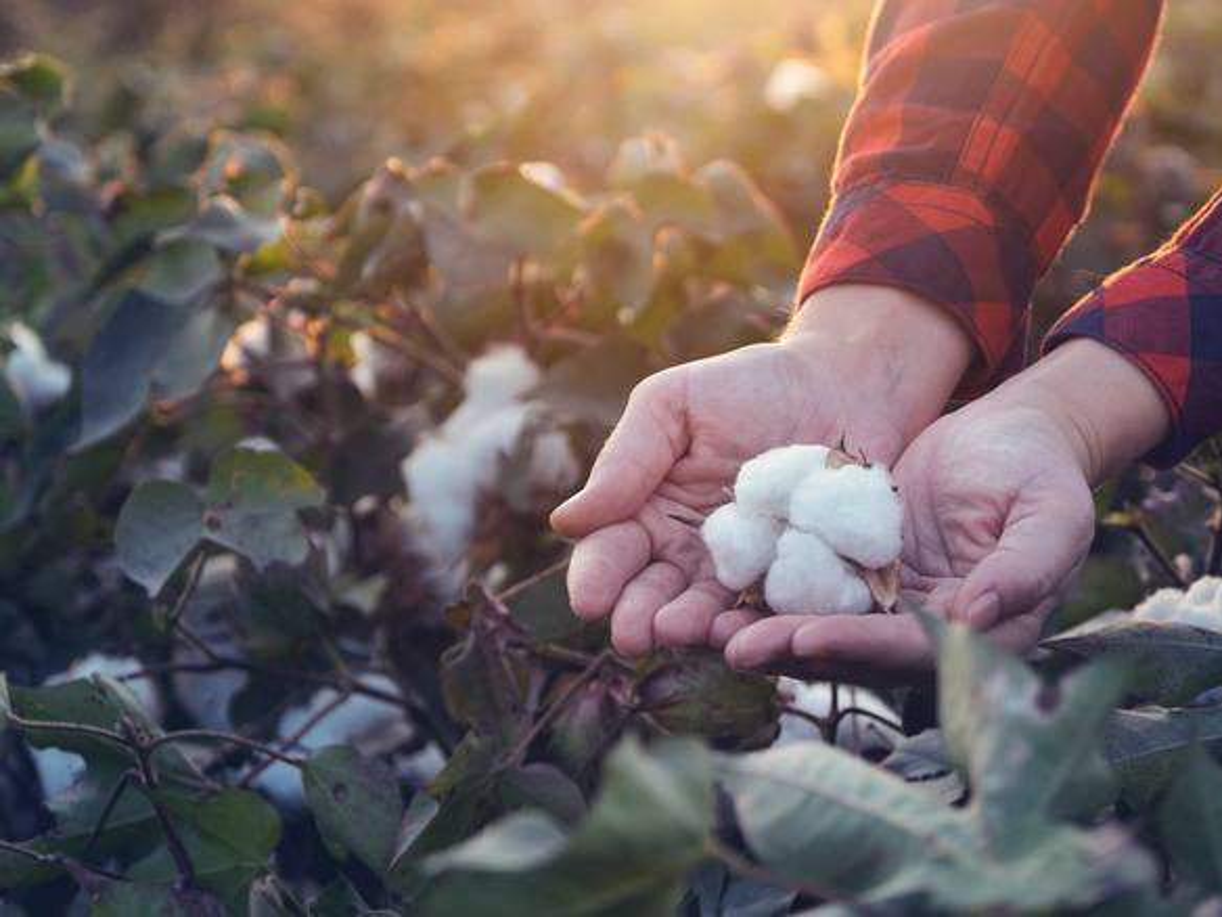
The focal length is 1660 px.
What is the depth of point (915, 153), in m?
0.836
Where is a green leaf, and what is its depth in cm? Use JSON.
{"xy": [1181, 681], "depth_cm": 62.1}
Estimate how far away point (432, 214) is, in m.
0.923
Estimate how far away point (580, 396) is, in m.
0.918
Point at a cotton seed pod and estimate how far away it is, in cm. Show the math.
Position in the image: (710, 700)
Edge pixels: (643, 681), (775, 719)
Apparent span = √((775 − 643)² + (719 − 681)²) = 137 px
Real span ≈ 5.8 cm
Distance from the camera = focal length × real span / apparent span = 1660 × 5.8 / 137 = 70.3 cm
